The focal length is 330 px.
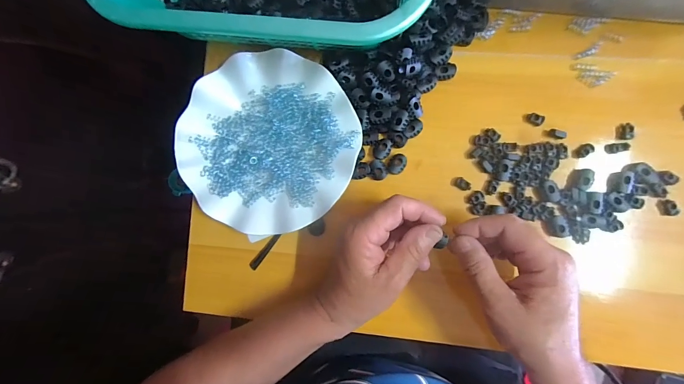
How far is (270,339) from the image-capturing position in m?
0.29

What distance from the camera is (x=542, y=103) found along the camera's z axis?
12.94 inches

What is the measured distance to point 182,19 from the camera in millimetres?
286

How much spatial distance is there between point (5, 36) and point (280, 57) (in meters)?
0.34

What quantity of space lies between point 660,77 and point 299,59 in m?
0.57

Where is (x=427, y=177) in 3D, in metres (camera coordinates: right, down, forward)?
(0.088, -0.015, 0.342)

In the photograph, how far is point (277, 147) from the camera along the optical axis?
0.34 metres

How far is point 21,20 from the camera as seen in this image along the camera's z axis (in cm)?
39.2

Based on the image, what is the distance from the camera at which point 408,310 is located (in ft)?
1.14

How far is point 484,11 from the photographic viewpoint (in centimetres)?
32.9

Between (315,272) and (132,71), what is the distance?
49.1cm

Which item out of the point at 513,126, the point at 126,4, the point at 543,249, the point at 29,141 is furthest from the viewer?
the point at 29,141

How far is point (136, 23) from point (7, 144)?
0.884 feet

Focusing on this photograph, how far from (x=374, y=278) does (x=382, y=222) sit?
4.5cm

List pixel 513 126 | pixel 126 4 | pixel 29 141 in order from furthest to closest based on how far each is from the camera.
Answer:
pixel 29 141 > pixel 513 126 > pixel 126 4

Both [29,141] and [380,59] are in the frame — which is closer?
[380,59]

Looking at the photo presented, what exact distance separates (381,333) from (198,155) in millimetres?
271

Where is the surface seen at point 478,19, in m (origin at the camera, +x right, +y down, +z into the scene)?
(0.133, -0.169, 0.325)

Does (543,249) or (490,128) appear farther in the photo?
(490,128)

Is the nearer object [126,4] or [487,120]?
[126,4]

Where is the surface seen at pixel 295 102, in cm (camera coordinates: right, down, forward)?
(-4.9, -9.2, 34.0)

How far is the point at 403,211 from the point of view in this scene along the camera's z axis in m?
0.27

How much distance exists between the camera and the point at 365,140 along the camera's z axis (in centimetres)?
34.2
